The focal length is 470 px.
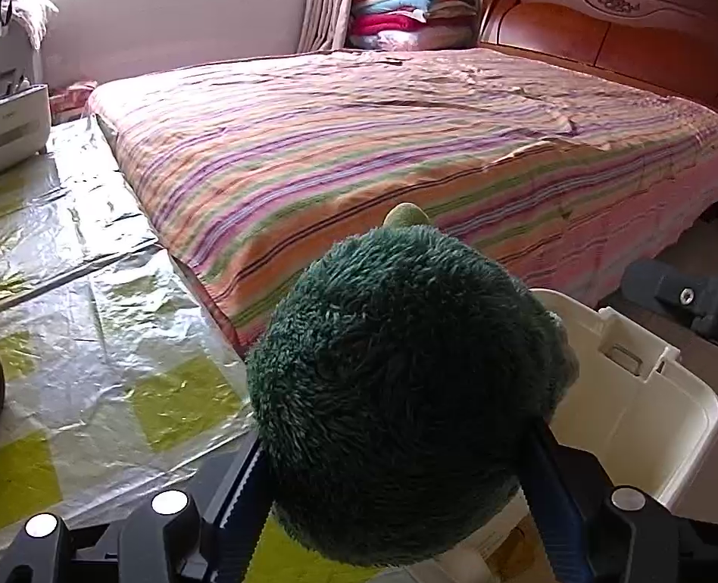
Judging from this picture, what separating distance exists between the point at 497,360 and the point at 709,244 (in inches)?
72.06

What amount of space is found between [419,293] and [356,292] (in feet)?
0.042

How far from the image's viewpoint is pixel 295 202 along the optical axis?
0.434m

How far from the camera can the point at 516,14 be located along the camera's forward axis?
2.062m

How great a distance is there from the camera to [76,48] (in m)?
1.974

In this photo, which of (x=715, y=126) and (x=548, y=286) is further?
(x=715, y=126)

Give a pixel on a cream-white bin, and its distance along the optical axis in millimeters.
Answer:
(695,422), 227 millimeters

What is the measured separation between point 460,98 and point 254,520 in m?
1.005

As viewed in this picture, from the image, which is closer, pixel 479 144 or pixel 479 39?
pixel 479 144

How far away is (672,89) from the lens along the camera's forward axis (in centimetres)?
151.7

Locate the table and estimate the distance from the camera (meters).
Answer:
(59, 308), 0.303 meters

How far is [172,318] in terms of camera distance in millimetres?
297

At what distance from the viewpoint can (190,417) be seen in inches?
8.93

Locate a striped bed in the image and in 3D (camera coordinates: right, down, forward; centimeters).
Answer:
(400, 157), at (4.8, -16.0, 53.8)

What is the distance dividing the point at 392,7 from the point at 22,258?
8.517ft

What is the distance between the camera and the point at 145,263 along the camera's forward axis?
1.162ft

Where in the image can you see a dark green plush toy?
(400, 391)

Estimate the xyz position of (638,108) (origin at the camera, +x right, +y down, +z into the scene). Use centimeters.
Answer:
(84.7, -56.9, 116.4)

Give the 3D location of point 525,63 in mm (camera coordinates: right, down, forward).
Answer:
(727, -1027, 1813)

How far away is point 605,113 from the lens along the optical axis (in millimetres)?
1006

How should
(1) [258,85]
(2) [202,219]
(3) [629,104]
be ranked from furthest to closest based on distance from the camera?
(3) [629,104]
(1) [258,85]
(2) [202,219]
